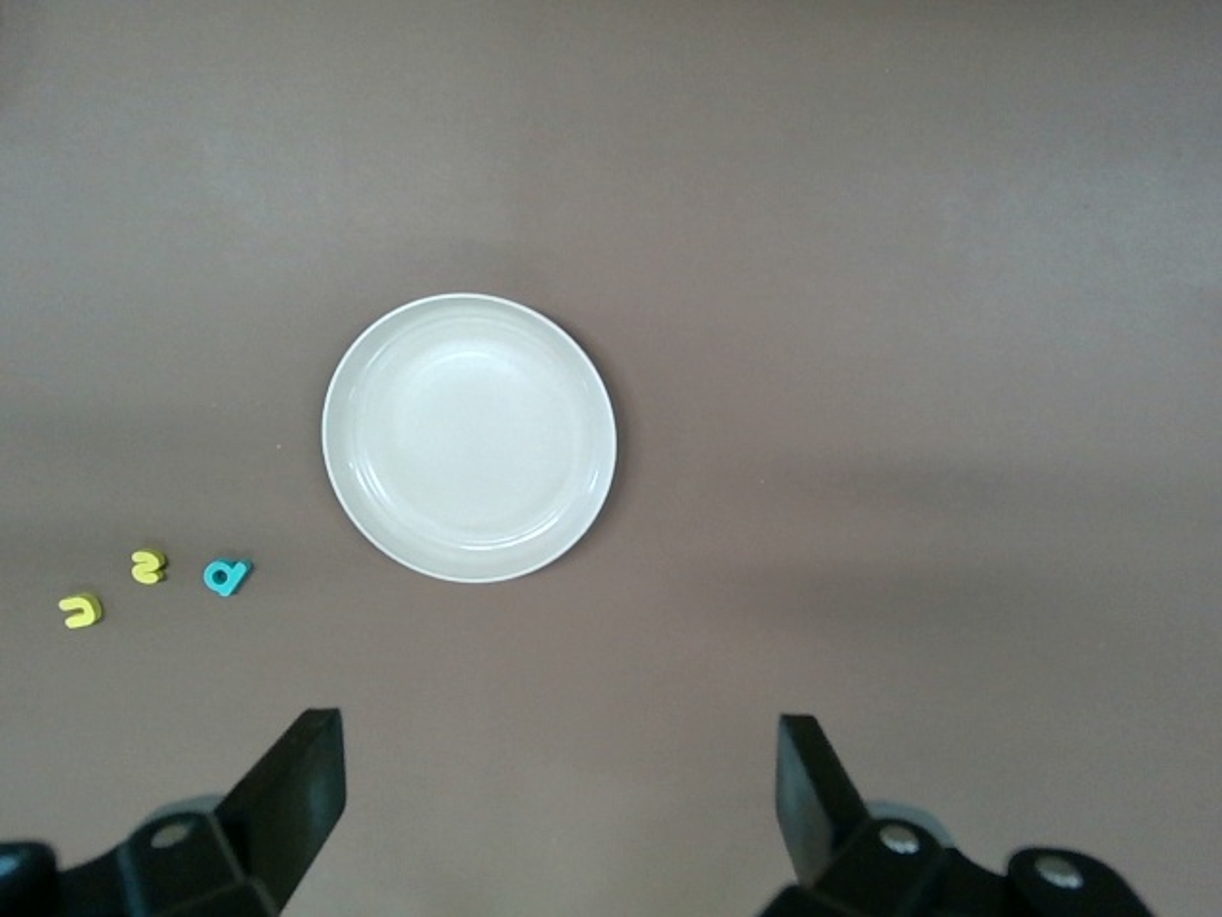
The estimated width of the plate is 0.198 m.
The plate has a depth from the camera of 0.514 m.
